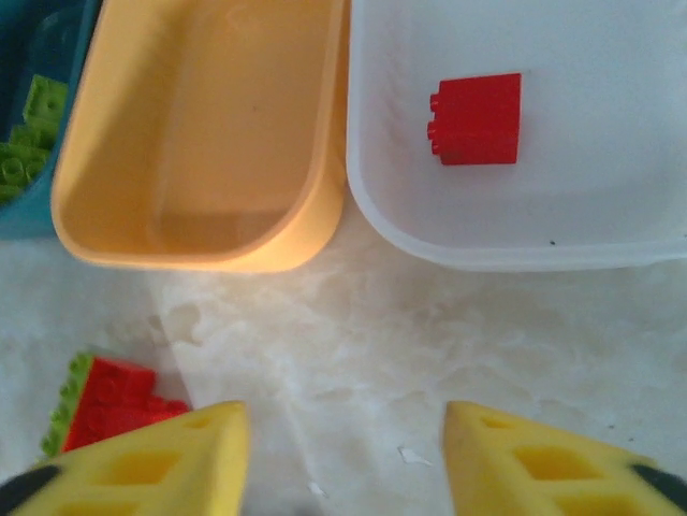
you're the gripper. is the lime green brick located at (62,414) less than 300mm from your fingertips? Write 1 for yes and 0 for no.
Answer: 1
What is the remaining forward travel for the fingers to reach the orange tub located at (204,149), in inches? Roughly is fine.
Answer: 9
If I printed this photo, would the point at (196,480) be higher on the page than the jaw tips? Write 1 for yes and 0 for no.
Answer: 0
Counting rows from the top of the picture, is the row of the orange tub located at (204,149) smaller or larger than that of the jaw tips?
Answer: smaller
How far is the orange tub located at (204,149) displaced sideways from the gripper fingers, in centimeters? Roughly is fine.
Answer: 9 left
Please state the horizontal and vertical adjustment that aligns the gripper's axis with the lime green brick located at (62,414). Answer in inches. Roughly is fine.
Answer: 7 left / 5 down
